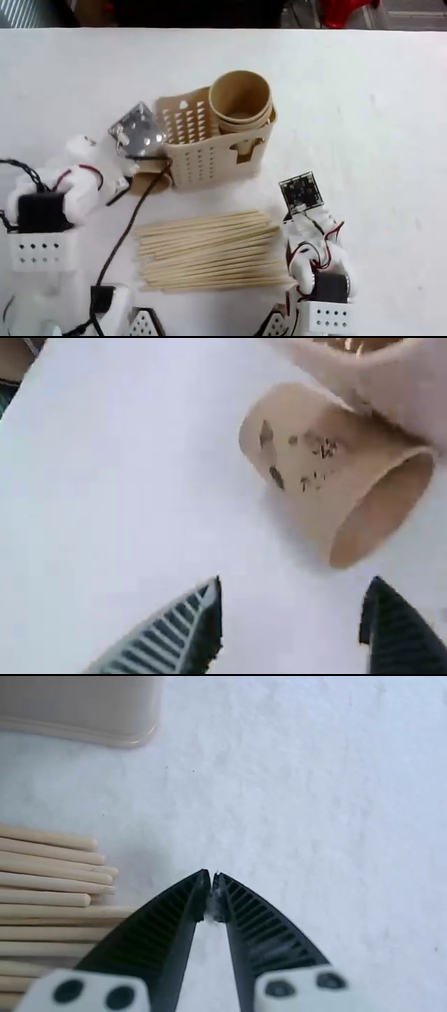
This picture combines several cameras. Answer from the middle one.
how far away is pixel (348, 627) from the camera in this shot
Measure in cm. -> Seen from the camera, pixel (348, 627) lies at a depth of 24.6 centimetres.
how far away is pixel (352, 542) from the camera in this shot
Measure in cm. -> Seen from the camera, pixel (352, 542) lies at a depth of 23.9 centimetres.
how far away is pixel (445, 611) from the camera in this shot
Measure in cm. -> Seen from the camera, pixel (445, 611) lies at a depth of 22.3 centimetres.
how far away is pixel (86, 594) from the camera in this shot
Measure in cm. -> Seen from the camera, pixel (86, 594) lies at a depth of 34.8 centimetres.
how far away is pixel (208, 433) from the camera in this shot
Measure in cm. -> Seen from the camera, pixel (208, 433) lies at a depth of 29.4 centimetres.
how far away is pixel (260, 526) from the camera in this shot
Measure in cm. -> Seen from the camera, pixel (260, 526) lies at a depth of 27.4 centimetres.
